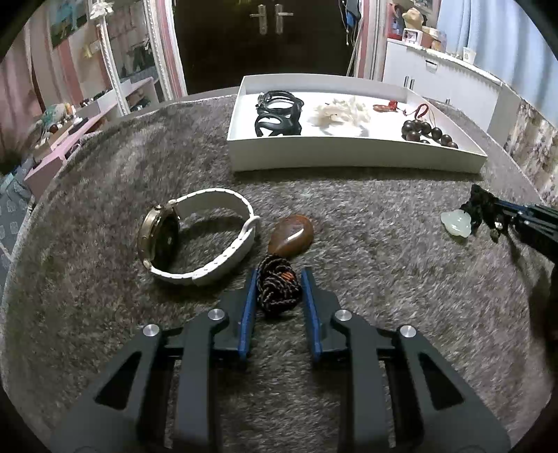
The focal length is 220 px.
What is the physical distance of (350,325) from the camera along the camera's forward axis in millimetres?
70

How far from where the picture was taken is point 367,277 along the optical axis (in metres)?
0.125

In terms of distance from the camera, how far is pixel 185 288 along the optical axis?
12.2 centimetres

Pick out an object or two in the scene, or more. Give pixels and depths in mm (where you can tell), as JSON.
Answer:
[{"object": "dark braided cord", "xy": [277, 285]}, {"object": "brown stone pendant", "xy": [291, 235], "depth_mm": 138}, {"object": "white-strapped watch", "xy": [195, 236], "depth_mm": 147}]

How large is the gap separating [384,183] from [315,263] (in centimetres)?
10.9

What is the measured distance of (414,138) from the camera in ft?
0.707

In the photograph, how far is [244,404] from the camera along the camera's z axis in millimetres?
80

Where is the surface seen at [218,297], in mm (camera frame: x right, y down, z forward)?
(-36, 44, 119)

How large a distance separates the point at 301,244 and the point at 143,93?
2319 mm

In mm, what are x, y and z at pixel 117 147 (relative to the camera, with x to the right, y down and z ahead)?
(-246, -115, 247)

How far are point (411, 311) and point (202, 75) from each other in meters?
1.899

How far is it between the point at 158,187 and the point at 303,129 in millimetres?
174

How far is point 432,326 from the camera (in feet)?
0.321

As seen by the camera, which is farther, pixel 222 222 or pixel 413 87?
pixel 413 87

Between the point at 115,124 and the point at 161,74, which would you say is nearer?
the point at 115,124

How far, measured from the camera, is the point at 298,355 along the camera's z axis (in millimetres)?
96

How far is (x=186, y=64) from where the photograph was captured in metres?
1.247

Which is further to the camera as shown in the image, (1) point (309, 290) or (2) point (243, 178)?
(2) point (243, 178)
